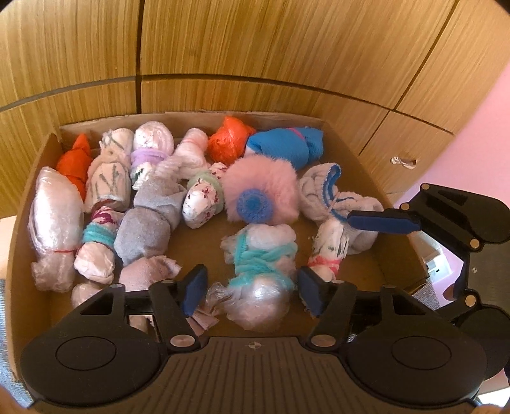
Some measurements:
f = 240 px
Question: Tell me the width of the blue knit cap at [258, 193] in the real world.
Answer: Close to 2.7 cm.

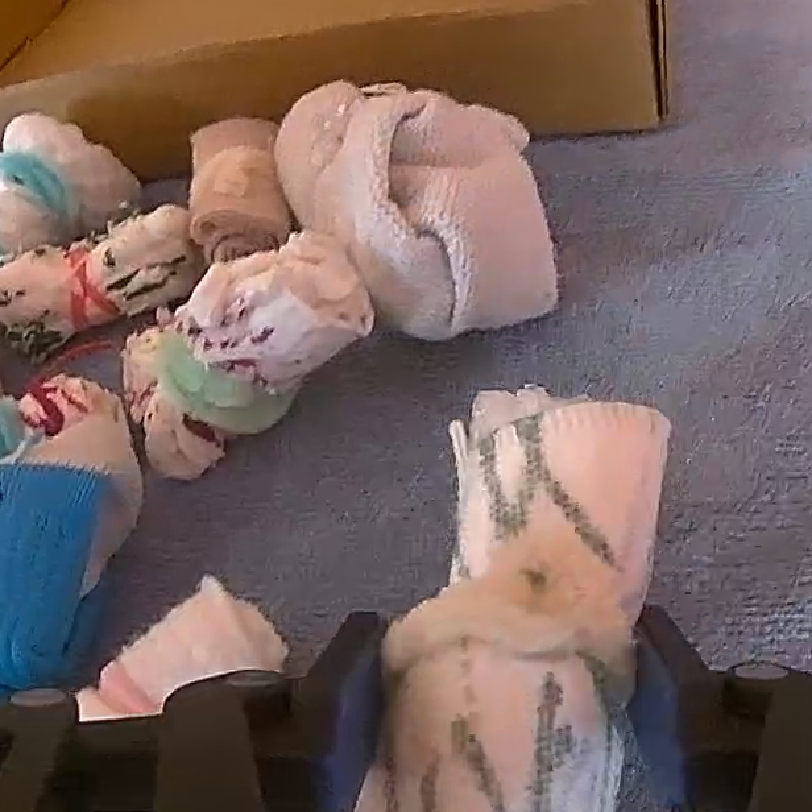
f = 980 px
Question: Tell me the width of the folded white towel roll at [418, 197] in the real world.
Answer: Close to 5.3 cm.

